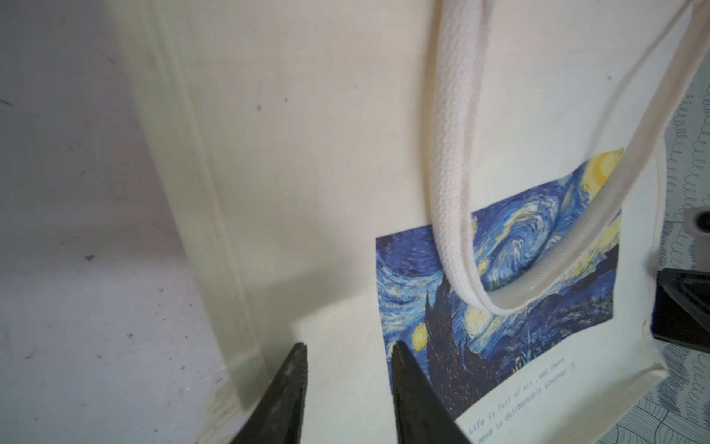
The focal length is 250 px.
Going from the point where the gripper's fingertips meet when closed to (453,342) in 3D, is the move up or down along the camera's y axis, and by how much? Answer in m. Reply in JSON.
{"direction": "down", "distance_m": 0.028}

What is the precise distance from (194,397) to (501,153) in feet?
0.641

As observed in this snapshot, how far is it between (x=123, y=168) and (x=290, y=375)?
0.098 metres

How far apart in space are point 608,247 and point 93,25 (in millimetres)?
341

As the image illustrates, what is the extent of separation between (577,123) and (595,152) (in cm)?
3.8

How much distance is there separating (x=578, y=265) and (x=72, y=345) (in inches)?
12.10

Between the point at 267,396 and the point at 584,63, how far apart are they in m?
0.199

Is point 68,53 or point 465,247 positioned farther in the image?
point 465,247

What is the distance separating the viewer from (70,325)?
9.7cm

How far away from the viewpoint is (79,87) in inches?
3.50

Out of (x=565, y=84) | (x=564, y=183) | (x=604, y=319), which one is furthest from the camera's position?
(x=604, y=319)

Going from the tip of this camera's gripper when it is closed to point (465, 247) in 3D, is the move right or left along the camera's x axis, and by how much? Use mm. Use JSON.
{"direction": "right", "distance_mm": 60}

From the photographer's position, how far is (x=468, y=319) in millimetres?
165

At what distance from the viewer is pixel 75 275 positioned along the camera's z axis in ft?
0.315

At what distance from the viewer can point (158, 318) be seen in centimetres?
11.3

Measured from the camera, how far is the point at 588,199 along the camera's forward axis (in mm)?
182

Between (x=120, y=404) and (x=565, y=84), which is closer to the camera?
(x=120, y=404)

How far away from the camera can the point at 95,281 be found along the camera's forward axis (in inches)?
3.91

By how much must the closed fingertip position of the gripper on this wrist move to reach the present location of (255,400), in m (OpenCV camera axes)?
(-0.054, 0.048, 0.047)

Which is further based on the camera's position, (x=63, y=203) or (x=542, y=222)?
(x=542, y=222)

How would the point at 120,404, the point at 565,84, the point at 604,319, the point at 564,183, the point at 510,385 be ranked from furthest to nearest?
the point at 604,319 → the point at 510,385 → the point at 564,183 → the point at 565,84 → the point at 120,404

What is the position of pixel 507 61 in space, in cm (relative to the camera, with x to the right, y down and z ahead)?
(6.7, -6.2, 10.7)

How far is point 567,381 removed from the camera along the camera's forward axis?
22.7cm

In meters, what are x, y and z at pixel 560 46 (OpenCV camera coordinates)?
(0.100, -0.075, 0.118)

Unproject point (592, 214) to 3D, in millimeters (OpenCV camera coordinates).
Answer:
(174, -1, 178)

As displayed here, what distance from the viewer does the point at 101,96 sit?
0.092 metres

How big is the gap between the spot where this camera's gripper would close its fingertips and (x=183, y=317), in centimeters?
8.2
